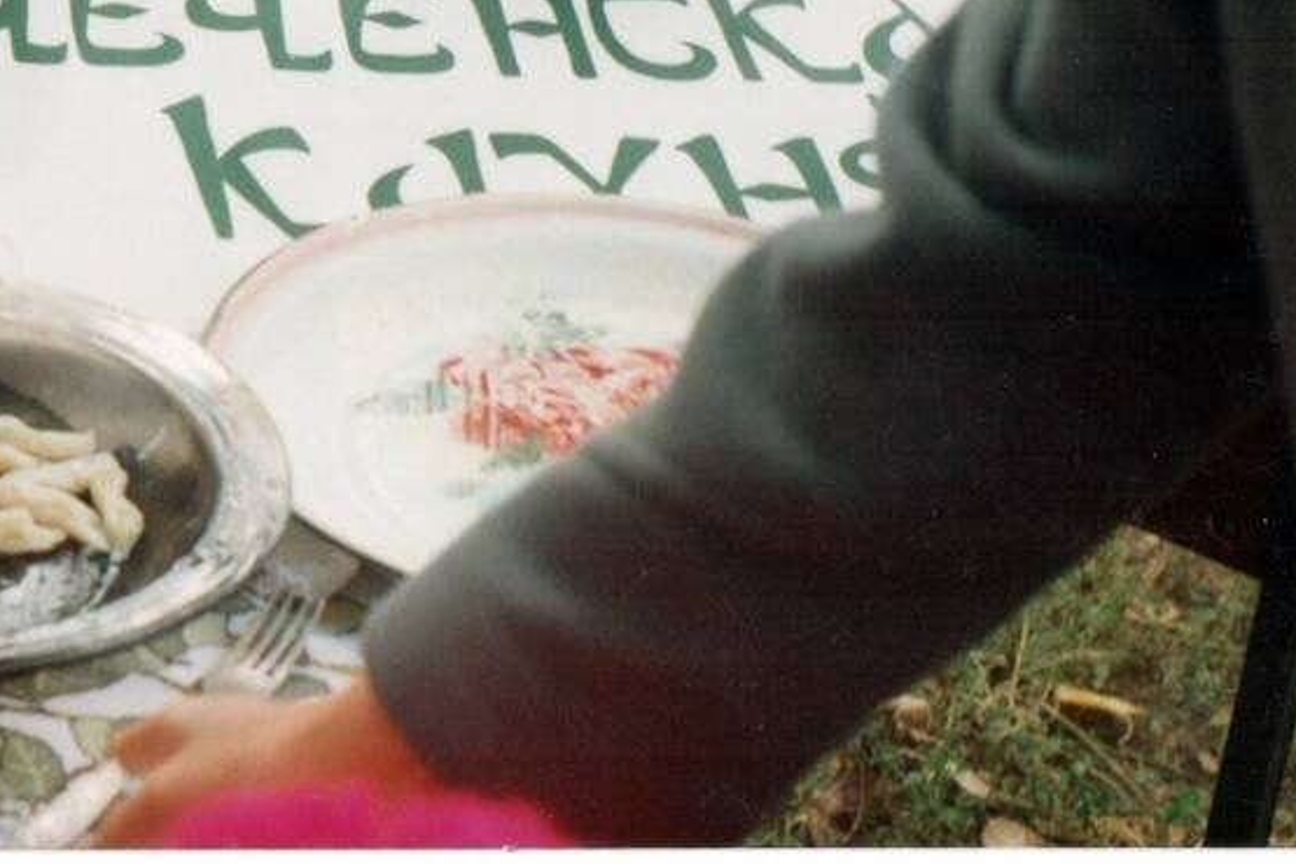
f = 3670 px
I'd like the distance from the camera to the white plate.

1.58 m

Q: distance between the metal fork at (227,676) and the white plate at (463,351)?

0.22 m

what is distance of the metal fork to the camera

1.43 m

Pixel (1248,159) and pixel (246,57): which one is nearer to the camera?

pixel (1248,159)

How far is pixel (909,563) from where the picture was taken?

1.50 m

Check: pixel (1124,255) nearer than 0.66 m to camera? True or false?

false

